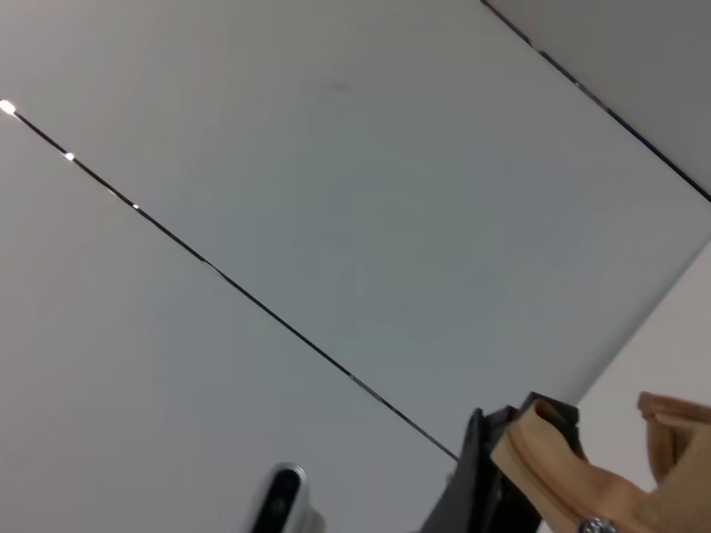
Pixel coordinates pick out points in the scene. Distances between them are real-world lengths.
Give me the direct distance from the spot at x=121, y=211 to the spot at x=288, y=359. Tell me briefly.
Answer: About 0.238 metres.
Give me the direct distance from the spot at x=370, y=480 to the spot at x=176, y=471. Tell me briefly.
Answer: About 0.214 metres.
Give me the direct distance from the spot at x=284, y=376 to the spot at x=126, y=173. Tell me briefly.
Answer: About 0.277 metres.
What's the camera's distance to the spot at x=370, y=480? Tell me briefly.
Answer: The spot at x=370, y=480 sits about 0.756 metres away.
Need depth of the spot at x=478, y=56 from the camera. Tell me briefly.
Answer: Somewhere near 0.735 metres.
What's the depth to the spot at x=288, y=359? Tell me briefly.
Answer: I'd say 0.742 metres.
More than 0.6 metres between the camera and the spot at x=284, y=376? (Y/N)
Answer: Y
